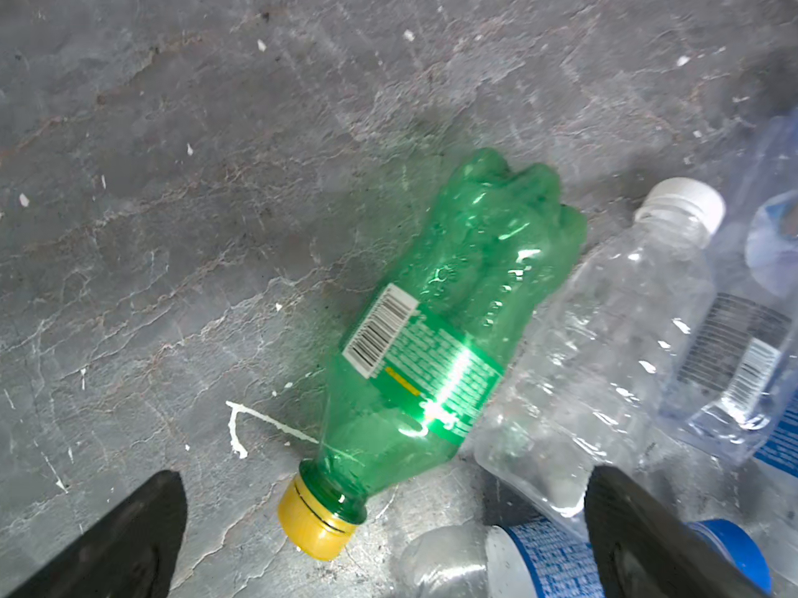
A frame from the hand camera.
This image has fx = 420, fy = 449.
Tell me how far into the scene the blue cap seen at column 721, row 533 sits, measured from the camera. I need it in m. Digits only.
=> 0.187
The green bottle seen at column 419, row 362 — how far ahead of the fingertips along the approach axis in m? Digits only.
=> 0.051
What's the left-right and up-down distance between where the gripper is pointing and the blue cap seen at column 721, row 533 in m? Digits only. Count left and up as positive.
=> (-0.151, -0.100)
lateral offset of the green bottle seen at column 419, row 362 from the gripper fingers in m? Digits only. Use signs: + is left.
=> -0.012
